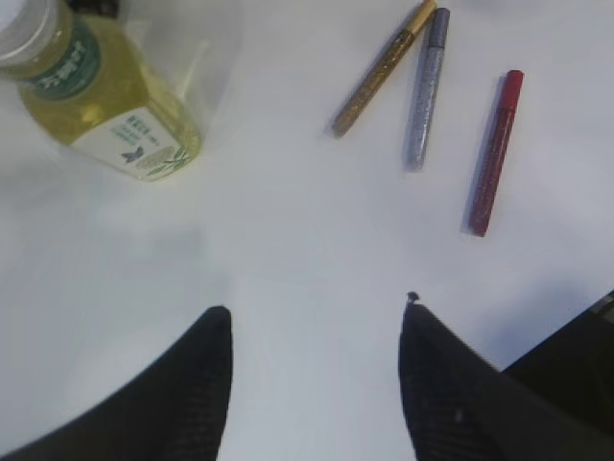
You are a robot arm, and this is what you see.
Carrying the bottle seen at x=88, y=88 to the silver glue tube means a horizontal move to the right in the frame.
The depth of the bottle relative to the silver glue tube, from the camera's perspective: closer.
